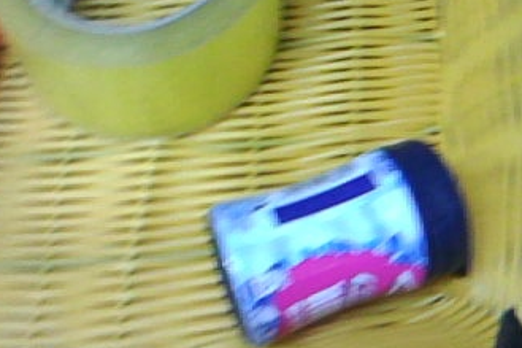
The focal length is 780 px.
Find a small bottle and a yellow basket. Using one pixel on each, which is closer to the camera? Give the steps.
Small bottle: pixel (311, 248), depth: about 23.7 cm
Yellow basket: pixel (449, 29), depth: about 32.4 cm
Depths: 23.7 < 32.4
Answer: small bottle
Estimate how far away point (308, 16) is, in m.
0.34
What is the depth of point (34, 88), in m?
0.32
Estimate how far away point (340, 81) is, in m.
0.32
